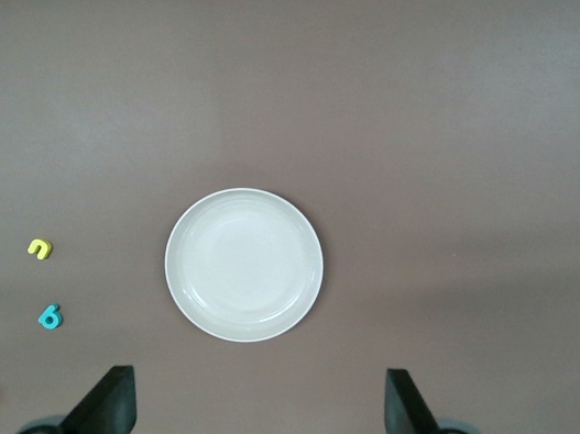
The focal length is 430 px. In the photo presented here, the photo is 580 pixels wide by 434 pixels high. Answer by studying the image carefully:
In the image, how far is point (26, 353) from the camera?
1.924 ft

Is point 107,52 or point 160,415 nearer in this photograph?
point 107,52

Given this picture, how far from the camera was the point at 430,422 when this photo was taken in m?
0.114

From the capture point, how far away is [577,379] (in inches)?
22.26

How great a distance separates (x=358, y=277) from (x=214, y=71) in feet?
1.050

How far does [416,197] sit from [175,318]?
0.357 metres

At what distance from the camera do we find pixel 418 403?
121 millimetres

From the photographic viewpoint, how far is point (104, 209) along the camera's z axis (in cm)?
55.8

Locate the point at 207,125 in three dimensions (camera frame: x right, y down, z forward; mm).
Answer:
(-104, -116, 541)

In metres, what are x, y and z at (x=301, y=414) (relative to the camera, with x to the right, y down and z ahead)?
(0.015, 0.275, 0.585)

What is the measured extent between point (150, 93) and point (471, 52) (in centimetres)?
40.2

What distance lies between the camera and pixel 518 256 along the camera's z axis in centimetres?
54.9

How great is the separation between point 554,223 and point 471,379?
234 mm

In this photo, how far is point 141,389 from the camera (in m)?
0.588

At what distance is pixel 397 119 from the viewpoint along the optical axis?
533 millimetres

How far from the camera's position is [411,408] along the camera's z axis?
0.119 meters

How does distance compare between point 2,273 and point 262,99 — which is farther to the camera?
point 2,273

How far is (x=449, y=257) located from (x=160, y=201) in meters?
0.384

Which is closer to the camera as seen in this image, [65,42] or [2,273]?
[65,42]

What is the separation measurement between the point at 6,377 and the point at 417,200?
617 millimetres

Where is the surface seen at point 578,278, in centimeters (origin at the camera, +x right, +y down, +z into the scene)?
(37.8, 8.1, 55.0)
